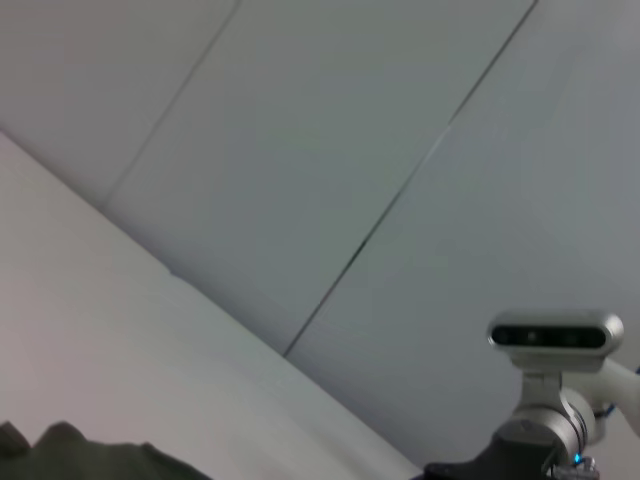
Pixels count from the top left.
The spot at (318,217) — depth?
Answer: Looks like 0.913 m.
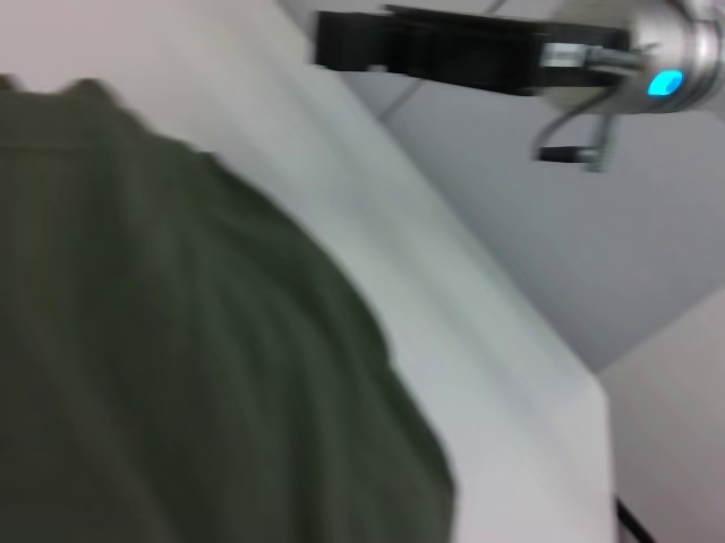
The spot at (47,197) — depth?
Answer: Looks like 0.254 m.
